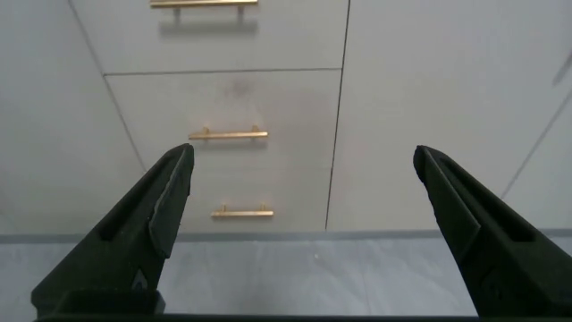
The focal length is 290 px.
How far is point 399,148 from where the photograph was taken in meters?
0.618

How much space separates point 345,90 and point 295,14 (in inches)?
6.24

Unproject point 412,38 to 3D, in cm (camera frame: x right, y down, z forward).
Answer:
(20.5, -19.7, 46.5)

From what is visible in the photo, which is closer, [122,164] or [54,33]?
[54,33]

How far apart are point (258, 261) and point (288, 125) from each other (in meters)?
0.446

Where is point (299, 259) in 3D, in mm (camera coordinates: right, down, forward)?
(41, 278, 820)

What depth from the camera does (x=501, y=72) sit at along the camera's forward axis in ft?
1.675

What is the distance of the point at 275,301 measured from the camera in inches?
29.53

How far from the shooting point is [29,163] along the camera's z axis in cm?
62.3

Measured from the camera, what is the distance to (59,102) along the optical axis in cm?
52.0

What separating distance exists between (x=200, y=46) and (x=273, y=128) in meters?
0.195

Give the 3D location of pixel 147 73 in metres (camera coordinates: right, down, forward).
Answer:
(-0.233, -0.148, 0.487)

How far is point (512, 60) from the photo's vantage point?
49.6cm

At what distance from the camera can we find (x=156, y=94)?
51.3 cm

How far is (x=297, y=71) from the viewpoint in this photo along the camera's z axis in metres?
0.495

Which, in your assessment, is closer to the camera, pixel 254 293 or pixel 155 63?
pixel 155 63

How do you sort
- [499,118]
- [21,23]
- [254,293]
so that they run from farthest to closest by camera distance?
[254,293], [499,118], [21,23]

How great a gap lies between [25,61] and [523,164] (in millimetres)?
1010

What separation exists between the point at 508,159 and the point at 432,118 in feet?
0.814

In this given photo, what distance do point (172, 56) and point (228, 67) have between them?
8.9cm

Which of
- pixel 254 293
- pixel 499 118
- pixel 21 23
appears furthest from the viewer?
pixel 254 293

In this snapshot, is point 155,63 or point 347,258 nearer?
point 155,63

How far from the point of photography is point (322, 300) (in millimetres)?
746
